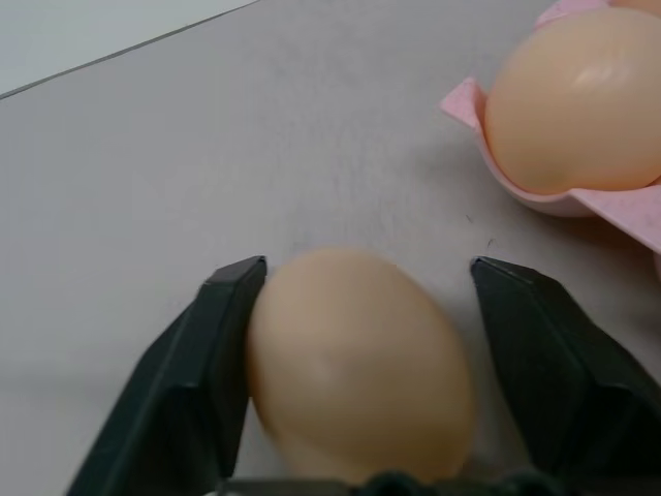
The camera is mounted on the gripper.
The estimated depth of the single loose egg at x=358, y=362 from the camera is 68 millimetres.
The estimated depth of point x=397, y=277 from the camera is 82 millimetres.
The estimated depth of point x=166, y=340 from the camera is 69 millimetres.
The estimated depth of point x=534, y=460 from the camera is 72 millimetres.
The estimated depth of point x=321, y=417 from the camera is 66 millimetres.
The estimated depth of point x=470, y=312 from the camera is 97 millimetres.
